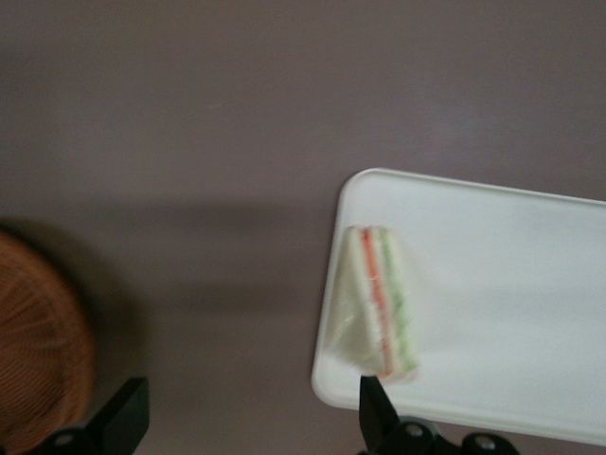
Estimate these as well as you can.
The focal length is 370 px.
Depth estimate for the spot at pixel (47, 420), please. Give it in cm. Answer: about 39.1 centimetres
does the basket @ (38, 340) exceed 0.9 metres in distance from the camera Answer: no
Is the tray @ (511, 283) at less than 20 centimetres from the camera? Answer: no
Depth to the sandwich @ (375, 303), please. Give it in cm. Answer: about 38.8 centimetres
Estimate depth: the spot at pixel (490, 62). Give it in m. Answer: about 0.362 metres
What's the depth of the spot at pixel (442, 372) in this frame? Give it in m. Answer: about 0.405 metres
